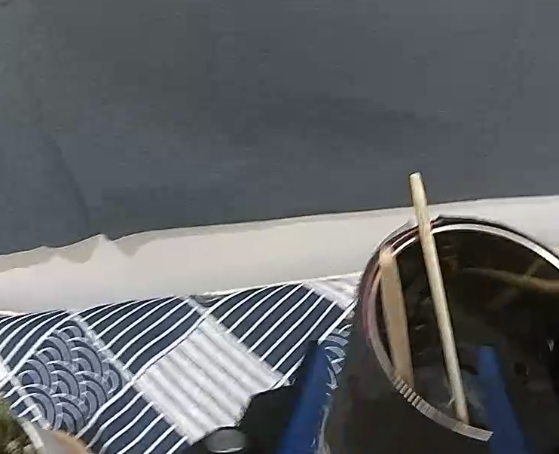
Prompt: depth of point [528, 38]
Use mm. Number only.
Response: 271

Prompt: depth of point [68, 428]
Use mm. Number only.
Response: 267

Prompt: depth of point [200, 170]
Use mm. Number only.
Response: 335

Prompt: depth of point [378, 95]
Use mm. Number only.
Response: 302

